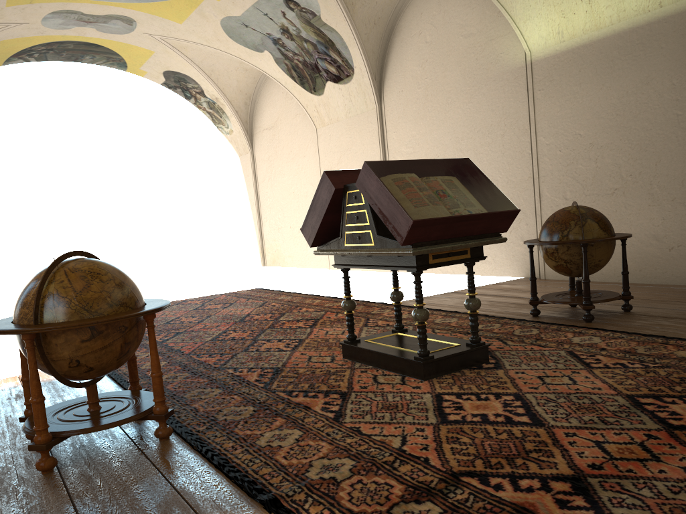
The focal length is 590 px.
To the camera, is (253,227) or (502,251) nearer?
(502,251)

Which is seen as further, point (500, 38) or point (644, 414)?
point (500, 38)

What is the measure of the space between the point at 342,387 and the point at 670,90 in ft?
23.5

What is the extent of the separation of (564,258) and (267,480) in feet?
16.7

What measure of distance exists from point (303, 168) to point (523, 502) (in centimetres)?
1647

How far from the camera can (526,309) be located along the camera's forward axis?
8.27 meters

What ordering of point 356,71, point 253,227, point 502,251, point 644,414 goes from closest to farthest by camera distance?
point 644,414 → point 502,251 → point 356,71 → point 253,227

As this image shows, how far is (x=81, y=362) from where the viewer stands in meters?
4.10

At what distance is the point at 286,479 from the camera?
3.44 meters

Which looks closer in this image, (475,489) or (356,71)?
(475,489)

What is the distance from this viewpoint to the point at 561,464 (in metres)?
3.31

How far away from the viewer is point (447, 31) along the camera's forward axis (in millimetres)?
12696

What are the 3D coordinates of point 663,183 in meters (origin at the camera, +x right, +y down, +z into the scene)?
(4.93, -1.31, 9.14)

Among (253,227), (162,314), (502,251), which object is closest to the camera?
(162,314)

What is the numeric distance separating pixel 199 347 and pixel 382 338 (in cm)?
263

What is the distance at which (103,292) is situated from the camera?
4.13 metres

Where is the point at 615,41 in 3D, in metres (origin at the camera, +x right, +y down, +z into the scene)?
(4.37, -3.64, 9.50)

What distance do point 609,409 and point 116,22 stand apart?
659 inches

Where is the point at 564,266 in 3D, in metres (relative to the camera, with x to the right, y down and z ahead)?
(2.72, -0.03, 7.30)

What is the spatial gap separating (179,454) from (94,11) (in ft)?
49.3

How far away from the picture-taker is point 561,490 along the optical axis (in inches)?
118

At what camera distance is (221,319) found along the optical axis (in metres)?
9.77

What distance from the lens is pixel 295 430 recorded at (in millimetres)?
4251
